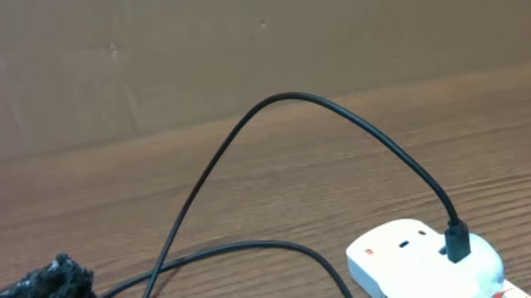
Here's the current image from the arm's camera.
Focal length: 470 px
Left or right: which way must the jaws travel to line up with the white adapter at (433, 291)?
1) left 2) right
2) right
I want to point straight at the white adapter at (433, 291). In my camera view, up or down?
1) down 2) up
1) down
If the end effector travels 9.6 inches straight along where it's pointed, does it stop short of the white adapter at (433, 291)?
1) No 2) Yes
1) No
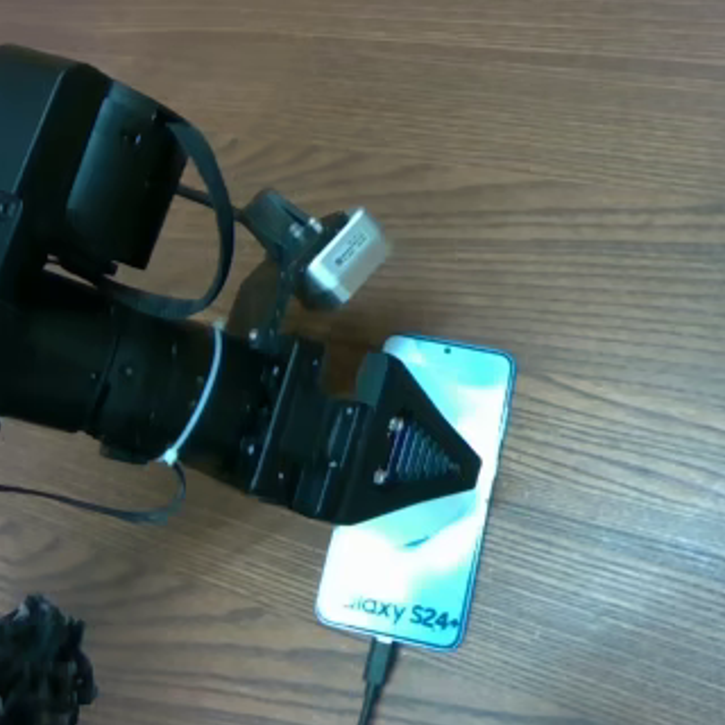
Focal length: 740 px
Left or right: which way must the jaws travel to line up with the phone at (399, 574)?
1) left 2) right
1) left
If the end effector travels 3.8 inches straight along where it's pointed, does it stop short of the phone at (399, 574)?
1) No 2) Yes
2) Yes
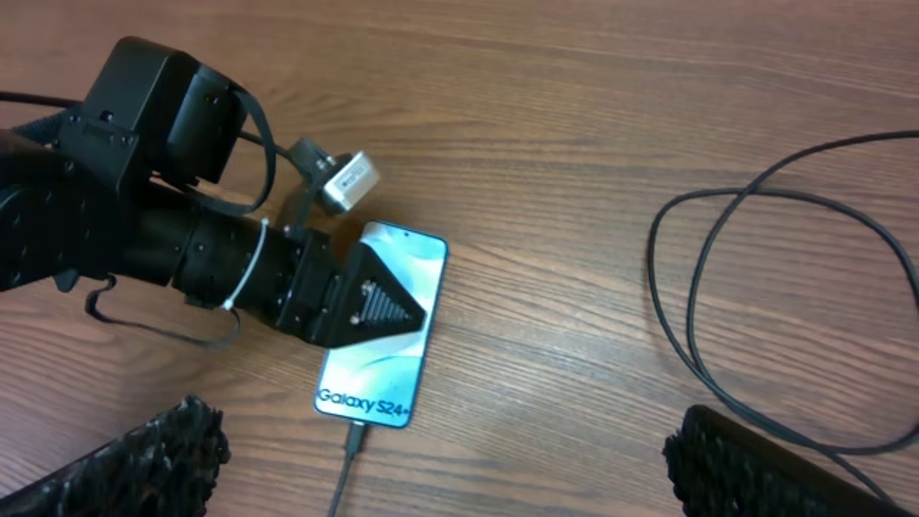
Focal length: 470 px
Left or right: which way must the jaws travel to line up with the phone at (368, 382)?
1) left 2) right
1) left
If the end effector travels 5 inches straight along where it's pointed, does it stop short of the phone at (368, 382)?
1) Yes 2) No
1) Yes
